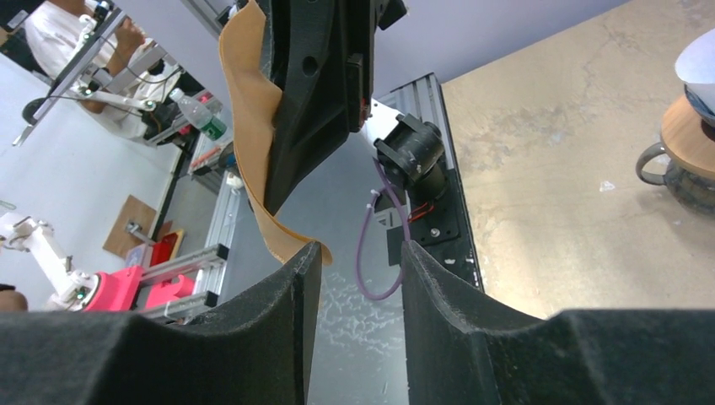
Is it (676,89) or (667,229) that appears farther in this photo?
(676,89)

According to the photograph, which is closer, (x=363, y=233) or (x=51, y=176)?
(x=363, y=233)

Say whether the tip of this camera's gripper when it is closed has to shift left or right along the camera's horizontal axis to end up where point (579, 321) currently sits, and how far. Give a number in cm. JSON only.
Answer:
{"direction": "right", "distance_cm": 2.1}

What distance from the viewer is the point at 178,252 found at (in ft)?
7.976

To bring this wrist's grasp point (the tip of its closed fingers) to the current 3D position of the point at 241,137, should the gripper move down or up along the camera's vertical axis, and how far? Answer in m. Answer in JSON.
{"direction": "up", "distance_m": 0.048}

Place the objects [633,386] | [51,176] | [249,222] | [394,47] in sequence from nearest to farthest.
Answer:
[633,386], [394,47], [249,222], [51,176]

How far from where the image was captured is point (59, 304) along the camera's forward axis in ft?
2.554

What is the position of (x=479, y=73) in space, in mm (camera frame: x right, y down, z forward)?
(219, -257, 696)

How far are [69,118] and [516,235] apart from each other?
2935mm

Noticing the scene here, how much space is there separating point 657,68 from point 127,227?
2898 millimetres

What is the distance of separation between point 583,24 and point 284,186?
26.52 inches

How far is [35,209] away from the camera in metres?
2.083

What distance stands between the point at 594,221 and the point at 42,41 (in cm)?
181.8

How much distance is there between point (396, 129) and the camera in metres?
0.498

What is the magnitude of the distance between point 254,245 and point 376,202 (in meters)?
0.286

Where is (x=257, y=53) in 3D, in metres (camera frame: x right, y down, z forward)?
(-0.046, -0.067, 0.158)

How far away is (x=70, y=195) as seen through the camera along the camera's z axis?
2262mm

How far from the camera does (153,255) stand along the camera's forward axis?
8.296ft

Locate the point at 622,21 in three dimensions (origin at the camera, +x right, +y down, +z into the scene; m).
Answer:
(0.421, -0.304, 0.589)

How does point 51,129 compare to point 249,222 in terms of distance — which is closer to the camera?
point 249,222

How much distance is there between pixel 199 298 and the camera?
2.356 feet

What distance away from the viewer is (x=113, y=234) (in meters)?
2.438

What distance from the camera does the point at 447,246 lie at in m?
0.536

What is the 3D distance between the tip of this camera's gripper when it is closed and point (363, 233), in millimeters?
475

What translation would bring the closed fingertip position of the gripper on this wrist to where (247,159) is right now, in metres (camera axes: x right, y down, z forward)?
(-0.055, -0.039, 0.027)

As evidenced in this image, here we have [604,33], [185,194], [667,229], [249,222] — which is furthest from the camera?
[185,194]

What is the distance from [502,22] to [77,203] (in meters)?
2.640
